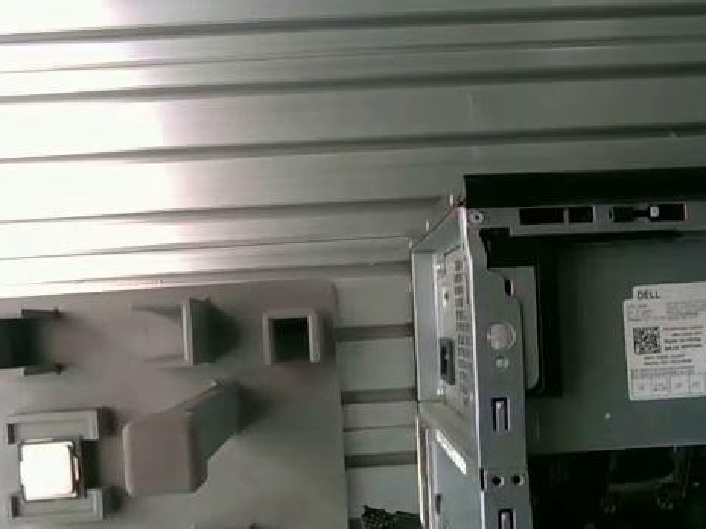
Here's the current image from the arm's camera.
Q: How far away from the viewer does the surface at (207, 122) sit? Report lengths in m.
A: roughly 0.388 m
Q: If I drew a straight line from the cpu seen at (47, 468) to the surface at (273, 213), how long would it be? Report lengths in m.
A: roughly 0.203 m
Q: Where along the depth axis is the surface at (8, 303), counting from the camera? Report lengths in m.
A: roughly 0.370 m
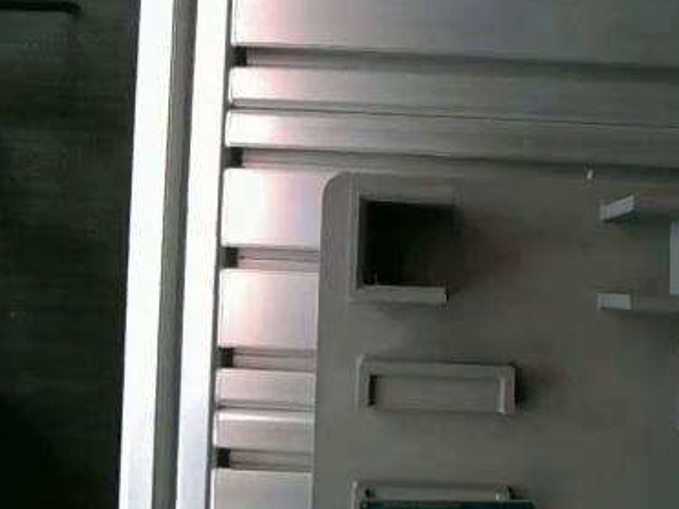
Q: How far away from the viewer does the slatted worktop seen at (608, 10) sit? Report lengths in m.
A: roughly 0.280 m
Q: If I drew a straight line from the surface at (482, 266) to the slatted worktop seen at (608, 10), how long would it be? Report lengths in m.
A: roughly 0.114 m
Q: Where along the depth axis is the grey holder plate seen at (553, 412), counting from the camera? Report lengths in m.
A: roughly 0.272 m
